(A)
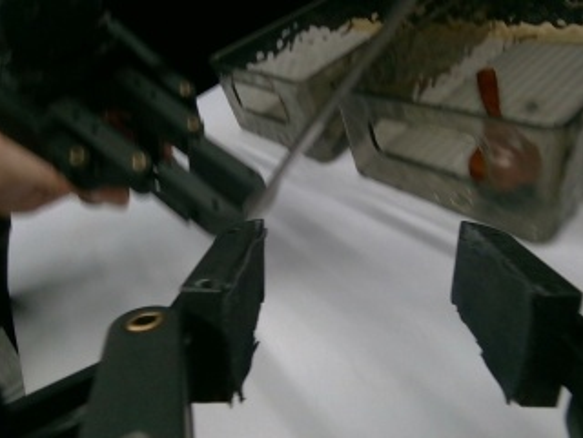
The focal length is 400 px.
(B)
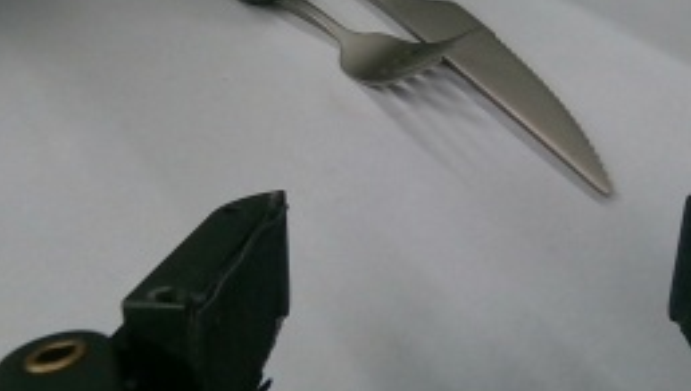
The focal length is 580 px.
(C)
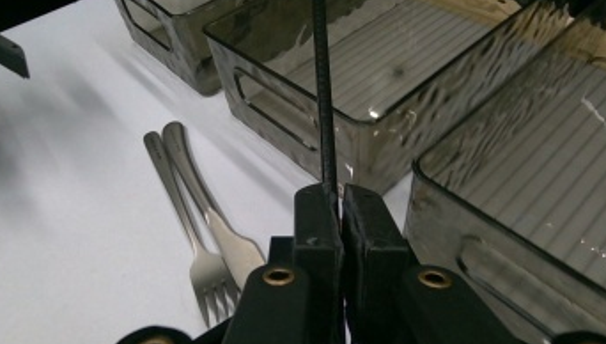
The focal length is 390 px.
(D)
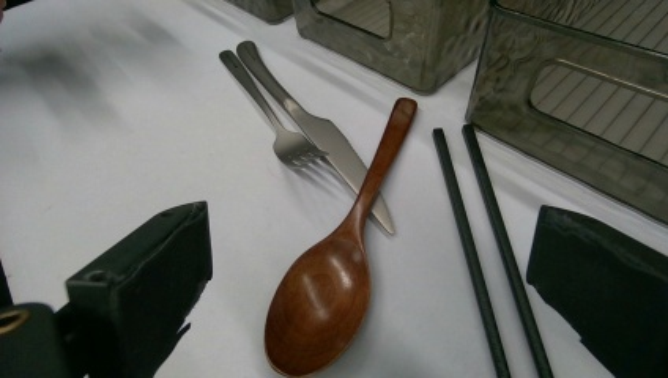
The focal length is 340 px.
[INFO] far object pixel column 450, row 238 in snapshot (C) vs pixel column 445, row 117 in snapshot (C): Pixel column 445, row 117 in snapshot (C).
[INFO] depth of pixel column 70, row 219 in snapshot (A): 0.42 metres.
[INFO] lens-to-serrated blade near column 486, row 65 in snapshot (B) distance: 0.18 metres.
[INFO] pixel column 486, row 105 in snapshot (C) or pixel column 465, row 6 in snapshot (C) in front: Pixel column 486, row 105 in snapshot (C).
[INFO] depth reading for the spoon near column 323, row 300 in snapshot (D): 0.15 metres.
